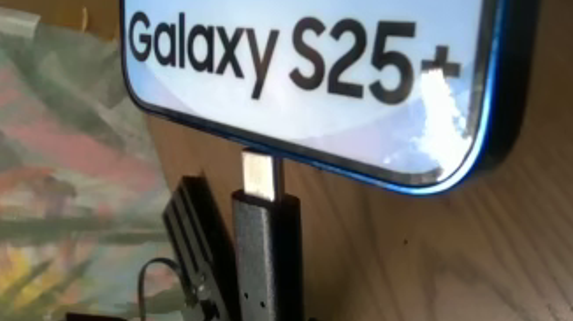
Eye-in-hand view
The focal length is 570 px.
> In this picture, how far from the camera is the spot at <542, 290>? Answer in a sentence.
The spot at <542, 290> sits about 28.0 cm away.
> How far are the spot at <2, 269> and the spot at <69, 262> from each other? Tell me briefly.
Around 12.5 cm, point to point.
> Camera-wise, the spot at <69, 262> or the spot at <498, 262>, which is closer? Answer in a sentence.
The nearer one is the spot at <498, 262>.
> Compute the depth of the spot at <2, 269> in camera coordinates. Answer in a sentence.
The camera is 108.0 cm from the spot at <2, 269>.
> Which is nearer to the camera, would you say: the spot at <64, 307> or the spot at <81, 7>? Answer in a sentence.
Pretty sure it's the spot at <81, 7>.
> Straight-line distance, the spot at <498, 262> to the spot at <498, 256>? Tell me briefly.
Roughly 0.3 cm.
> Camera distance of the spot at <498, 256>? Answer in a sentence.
The spot at <498, 256> sits about 30.0 cm away.
